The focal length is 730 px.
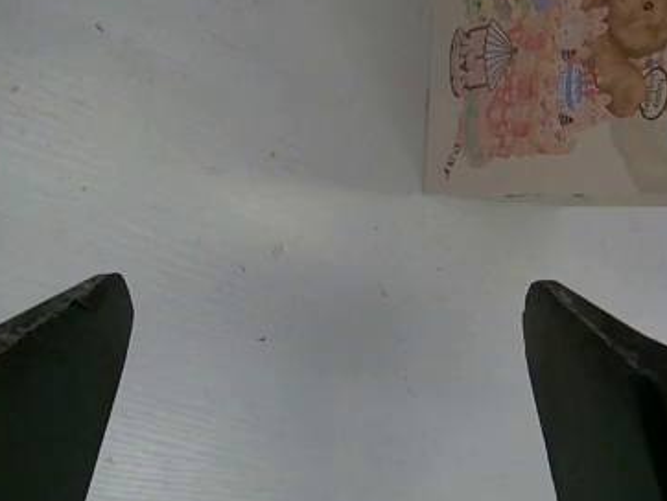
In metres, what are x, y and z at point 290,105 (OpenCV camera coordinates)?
(-0.020, -0.069, 0.341)

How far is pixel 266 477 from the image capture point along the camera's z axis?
0.344 metres

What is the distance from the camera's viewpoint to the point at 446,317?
39.7 centimetres

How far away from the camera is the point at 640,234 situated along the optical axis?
1.583 feet

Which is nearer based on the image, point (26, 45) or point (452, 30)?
point (26, 45)

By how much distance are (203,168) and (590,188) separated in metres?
0.164

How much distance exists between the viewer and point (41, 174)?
0.938ft

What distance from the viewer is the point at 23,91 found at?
0.920 ft

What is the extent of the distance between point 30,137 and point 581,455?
243mm

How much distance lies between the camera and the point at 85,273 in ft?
0.973

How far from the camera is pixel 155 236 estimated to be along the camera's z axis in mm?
311

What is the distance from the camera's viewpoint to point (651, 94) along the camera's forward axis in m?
0.256

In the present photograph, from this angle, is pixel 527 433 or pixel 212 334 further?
pixel 527 433

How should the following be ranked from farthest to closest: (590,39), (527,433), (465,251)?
(527,433), (465,251), (590,39)

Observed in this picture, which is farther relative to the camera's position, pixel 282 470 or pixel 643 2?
pixel 282 470

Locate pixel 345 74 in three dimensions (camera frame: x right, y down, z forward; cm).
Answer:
(0.6, -8.8, 35.6)

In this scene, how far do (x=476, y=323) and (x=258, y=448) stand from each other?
143 mm

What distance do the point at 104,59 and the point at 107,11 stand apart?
0.020 m

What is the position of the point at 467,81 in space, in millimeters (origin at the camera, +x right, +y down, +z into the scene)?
(66, -83, 350)

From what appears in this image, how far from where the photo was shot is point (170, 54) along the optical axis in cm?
31.0

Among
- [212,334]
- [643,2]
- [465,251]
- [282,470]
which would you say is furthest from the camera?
[465,251]

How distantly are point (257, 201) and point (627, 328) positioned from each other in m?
0.242

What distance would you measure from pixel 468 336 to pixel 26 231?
0.237 meters
